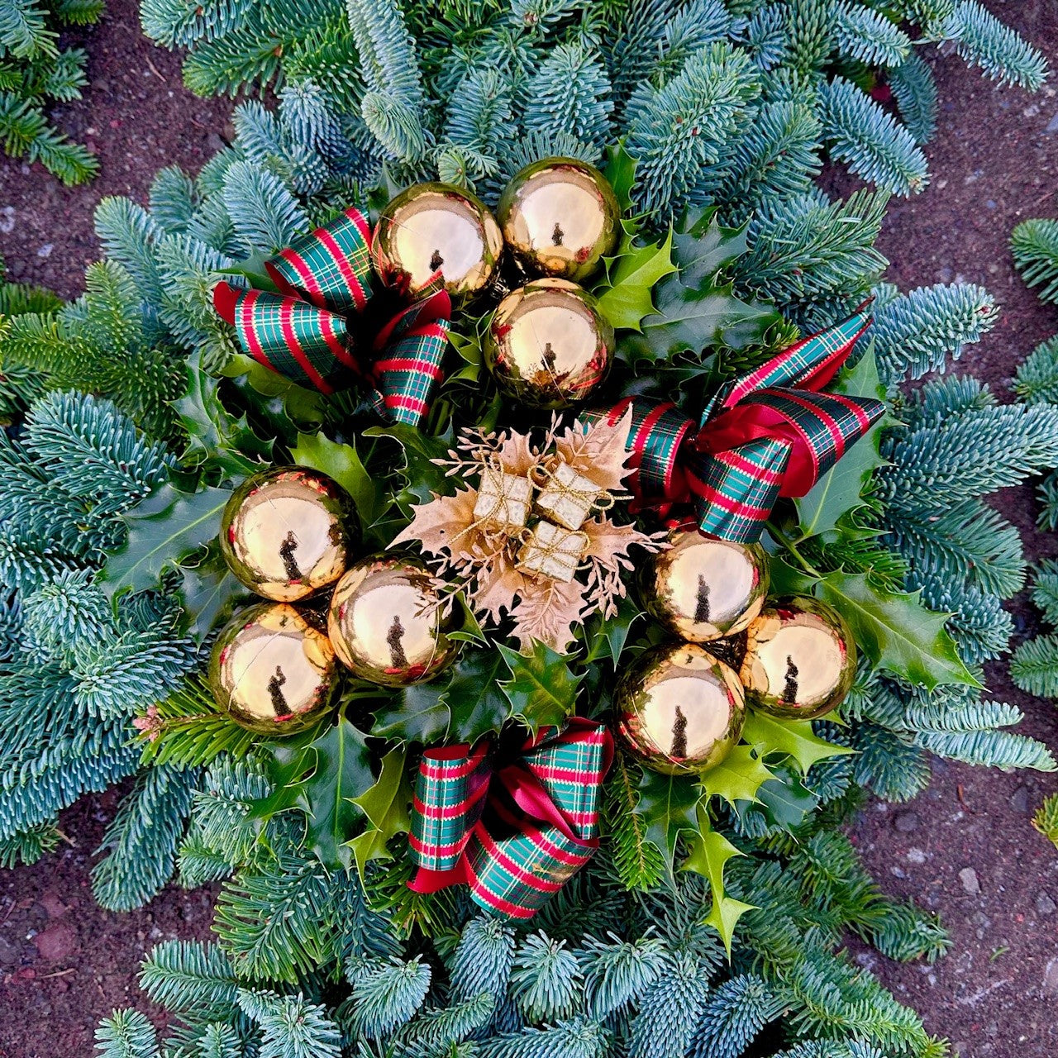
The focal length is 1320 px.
width across the gold gift box ornament seen at (x=569, y=495) = 0.027 metres
approx. length of the holly leaf seen at (x=898, y=631) = 0.079 metres
the gold bauble seen at (x=288, y=532) span across = 0.053 metres
required jaw opening for the gold foliage pick seen at (x=502, y=545) = 0.086 metres
the gold bauble seen at (x=288, y=532)–the gold foliage pick seen at (x=502, y=545) distance = 0.084 metres
